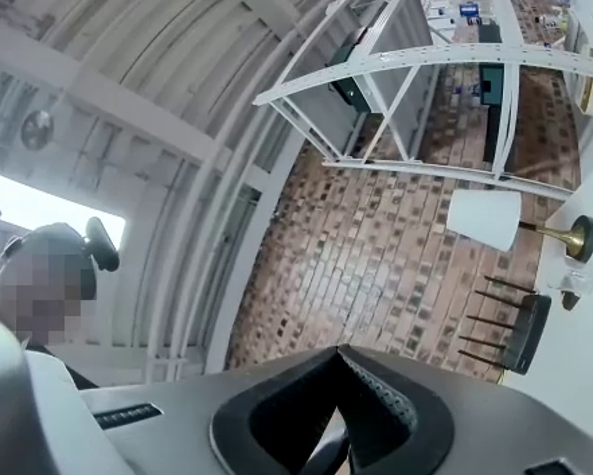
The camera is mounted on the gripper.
[INFO] camera-nearest of the point at (249, 304) and the point at (390, 155): The point at (390, 155).
[INFO] the point at (357, 256) z distance from camera: 1.1 m.
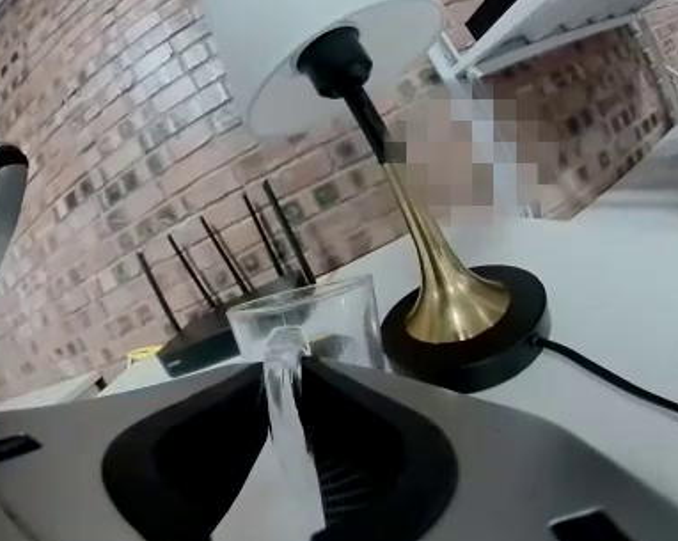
[INFO] camera-nearest of the point at (181, 135) and the point at (480, 254): The point at (480, 254).
[INFO] the point at (421, 236) z distance from camera: 0.2 m.
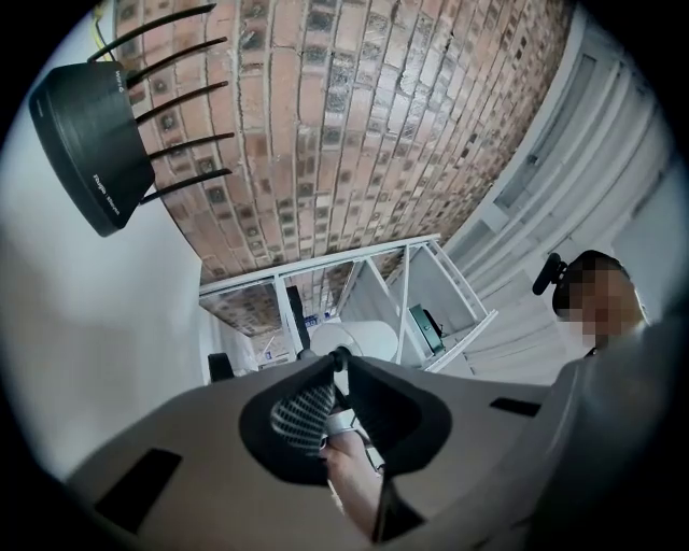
[INFO] camera-nearest of the point at (233, 230) and the point at (367, 336): The point at (367, 336).
[INFO] the point at (481, 211) z distance from camera: 1.2 m.
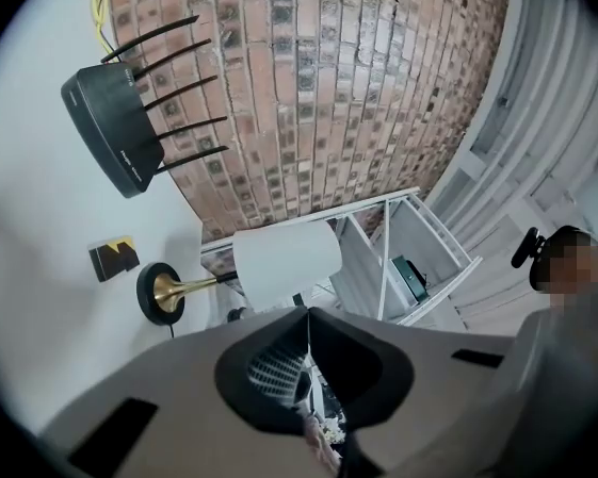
[INFO] camera-nearest of the point at (436, 197) and the point at (263, 158): The point at (263, 158).
[INFO] the point at (447, 191) z distance from camera: 1.5 m.
